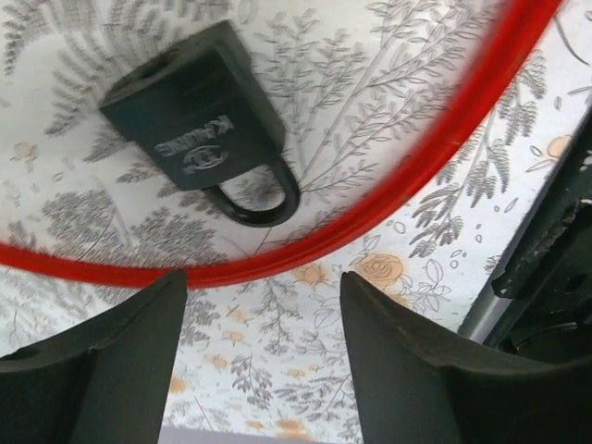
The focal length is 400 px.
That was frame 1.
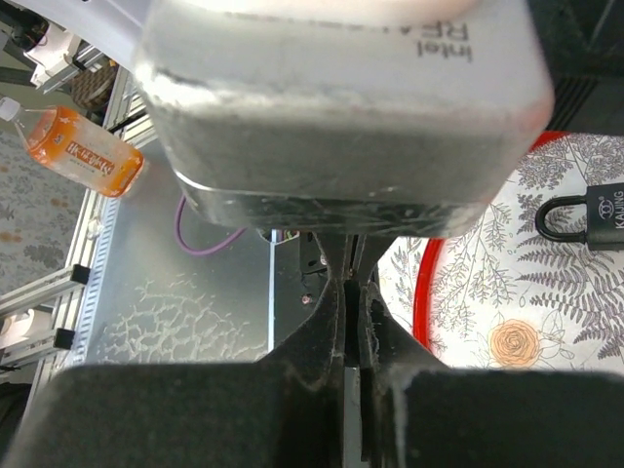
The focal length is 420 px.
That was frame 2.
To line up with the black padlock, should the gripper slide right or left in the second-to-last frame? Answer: Left
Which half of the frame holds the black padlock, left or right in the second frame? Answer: Right
